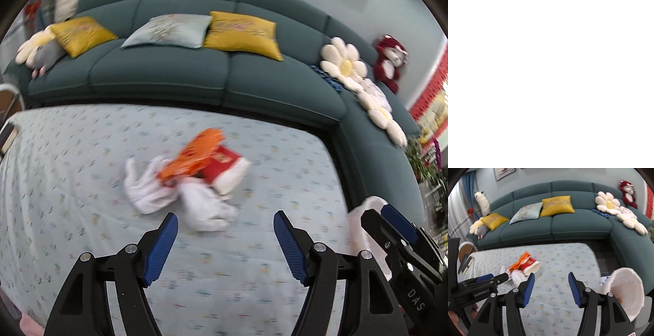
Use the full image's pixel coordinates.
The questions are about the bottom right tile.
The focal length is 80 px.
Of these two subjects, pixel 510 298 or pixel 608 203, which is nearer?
pixel 510 298

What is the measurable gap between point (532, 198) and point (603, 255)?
4.561ft

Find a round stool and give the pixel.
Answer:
(466, 250)

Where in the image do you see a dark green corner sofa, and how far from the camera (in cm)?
(577, 225), 73.1 cm

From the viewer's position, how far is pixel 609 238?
75.1cm

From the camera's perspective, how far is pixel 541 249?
0.449 m

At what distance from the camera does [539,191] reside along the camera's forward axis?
1017mm

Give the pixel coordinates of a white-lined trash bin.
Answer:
(628, 292)

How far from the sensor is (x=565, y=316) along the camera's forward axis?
20.9 centimetres

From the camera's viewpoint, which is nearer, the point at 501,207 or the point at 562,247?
the point at 562,247

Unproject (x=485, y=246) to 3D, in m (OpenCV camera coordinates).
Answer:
(-1.107, -0.148, 0.989)

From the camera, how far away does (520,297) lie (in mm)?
72

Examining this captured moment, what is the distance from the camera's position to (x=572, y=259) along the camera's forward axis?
1.215 ft

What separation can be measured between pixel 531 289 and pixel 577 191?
141.9cm

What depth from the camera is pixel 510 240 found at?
89.4cm

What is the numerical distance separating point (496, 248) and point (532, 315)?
1.196 metres

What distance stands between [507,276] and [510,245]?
0.970 meters

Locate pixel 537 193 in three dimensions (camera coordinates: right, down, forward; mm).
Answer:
(-240, -1022, 1045)

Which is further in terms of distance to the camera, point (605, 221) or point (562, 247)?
point (605, 221)

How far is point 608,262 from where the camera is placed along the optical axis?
2.613 ft
